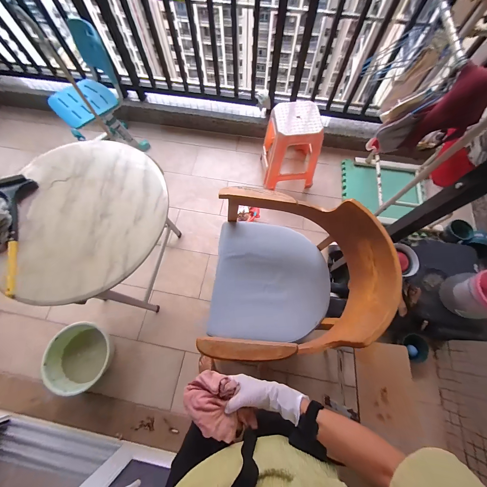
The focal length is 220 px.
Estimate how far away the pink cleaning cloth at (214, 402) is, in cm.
48.4
